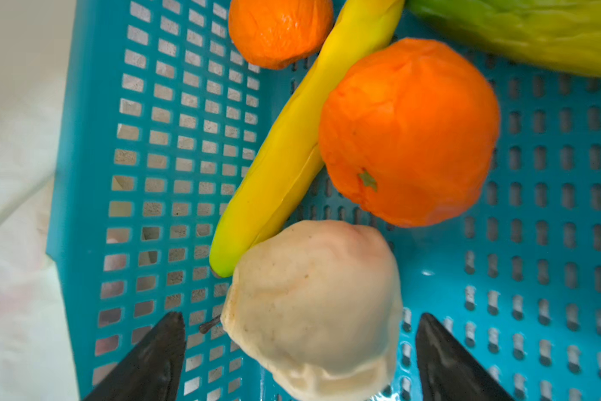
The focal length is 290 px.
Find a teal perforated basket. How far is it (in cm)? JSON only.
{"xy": [572, 200], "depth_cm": 12.3}
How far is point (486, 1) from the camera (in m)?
0.106
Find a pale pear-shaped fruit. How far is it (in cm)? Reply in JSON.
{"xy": [313, 289], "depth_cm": 10.7}
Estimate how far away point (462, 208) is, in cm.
10.2
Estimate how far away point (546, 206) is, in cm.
12.6
